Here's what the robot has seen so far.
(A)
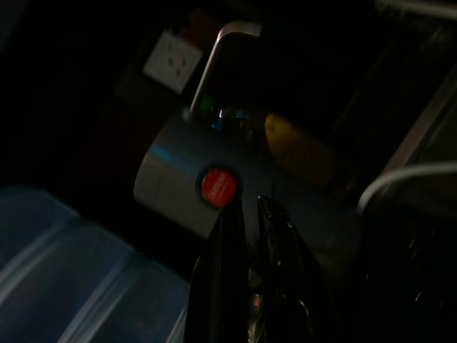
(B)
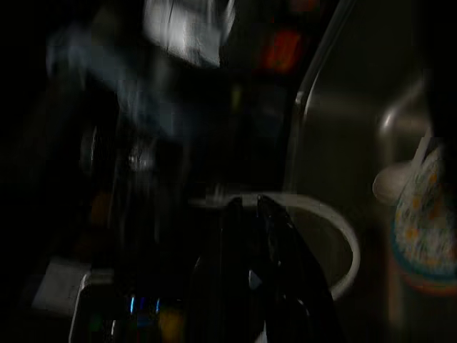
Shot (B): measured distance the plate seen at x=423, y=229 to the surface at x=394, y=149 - 0.196 metres
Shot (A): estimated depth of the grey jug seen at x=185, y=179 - 0.304 metres
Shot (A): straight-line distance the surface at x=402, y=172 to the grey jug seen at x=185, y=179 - 0.261 metres
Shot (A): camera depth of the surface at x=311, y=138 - 0.441 metres
